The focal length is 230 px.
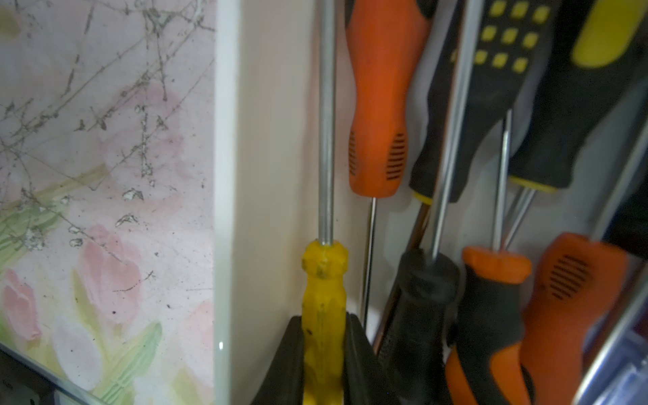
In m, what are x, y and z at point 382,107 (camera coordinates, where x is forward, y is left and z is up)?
(0.080, -0.022, 0.030)

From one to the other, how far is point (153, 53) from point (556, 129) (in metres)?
0.180

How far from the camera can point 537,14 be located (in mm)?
59

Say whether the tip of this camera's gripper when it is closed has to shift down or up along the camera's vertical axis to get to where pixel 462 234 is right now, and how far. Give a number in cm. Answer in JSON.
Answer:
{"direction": "up", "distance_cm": 3.6}

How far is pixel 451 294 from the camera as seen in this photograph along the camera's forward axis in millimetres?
78

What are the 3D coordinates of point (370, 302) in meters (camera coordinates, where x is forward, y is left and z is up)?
(0.115, -0.025, -0.049)

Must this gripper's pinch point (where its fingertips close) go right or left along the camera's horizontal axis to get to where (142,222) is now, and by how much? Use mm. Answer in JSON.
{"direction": "left", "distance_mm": 118}

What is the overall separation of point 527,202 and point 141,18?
0.200m

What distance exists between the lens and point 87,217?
0.162 meters

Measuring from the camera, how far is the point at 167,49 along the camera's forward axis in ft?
0.398

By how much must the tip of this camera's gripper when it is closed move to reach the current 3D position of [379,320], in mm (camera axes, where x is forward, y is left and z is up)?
(19, -29, -7)

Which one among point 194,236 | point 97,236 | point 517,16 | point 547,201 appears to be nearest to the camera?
point 517,16

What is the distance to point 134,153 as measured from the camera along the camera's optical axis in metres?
0.140

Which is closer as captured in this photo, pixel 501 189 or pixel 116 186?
pixel 501 189

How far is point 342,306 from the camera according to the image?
0.243 feet

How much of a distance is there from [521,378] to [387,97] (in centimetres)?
10.2

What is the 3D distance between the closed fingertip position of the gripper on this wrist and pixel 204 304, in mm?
94

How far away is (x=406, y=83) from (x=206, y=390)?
0.219 m

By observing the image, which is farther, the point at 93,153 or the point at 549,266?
the point at 93,153

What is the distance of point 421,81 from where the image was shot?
9.1 centimetres

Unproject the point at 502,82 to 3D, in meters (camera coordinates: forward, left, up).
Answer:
(0.064, -0.052, 0.030)

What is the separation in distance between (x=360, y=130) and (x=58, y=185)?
21.9 centimetres

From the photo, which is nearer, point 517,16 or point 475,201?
point 517,16

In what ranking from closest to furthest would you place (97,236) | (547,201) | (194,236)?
(547,201)
(194,236)
(97,236)

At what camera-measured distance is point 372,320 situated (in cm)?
11.6

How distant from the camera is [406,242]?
0.343ft

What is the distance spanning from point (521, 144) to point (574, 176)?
0.083 ft
